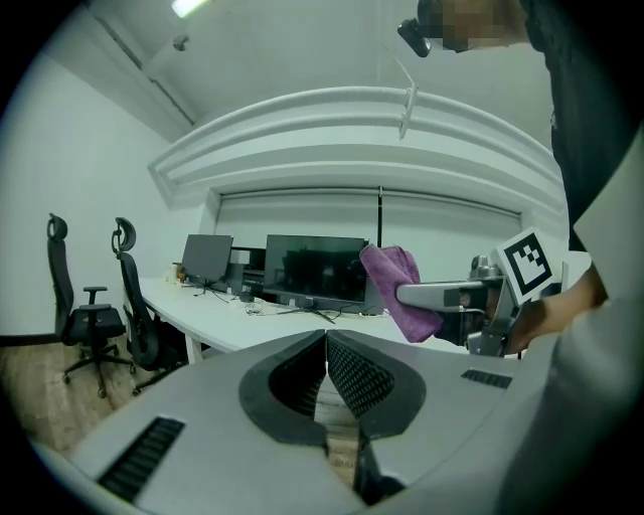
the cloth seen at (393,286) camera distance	18.4 cm.
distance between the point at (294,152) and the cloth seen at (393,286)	136.6 cm.
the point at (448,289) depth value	13.5 cm.
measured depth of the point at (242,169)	131.2 cm.
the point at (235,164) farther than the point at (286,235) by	38.0 cm.
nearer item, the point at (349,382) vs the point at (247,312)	The point at (349,382).
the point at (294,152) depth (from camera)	112.7 cm.
